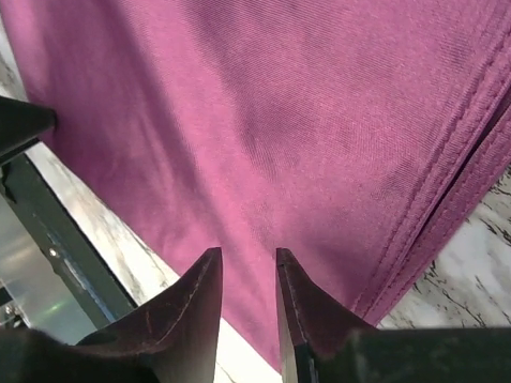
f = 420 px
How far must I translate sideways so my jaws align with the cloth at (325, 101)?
Around 24 mm right.
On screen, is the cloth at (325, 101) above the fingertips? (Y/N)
Y.
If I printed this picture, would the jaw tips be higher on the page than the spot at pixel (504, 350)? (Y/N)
Y.
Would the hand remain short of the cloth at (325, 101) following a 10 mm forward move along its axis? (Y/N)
Y.
